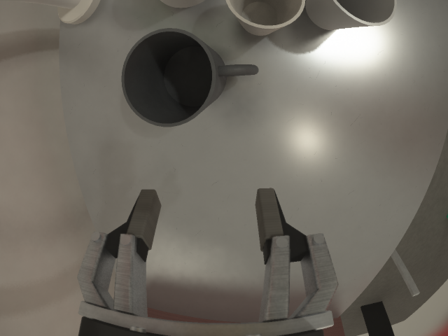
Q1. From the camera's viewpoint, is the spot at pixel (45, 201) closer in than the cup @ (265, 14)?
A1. no

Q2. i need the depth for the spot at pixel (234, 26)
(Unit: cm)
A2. 21.3 centimetres

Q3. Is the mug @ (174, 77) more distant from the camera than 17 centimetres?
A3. yes

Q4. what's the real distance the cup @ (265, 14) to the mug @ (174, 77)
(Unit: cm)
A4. 14.3 centimetres

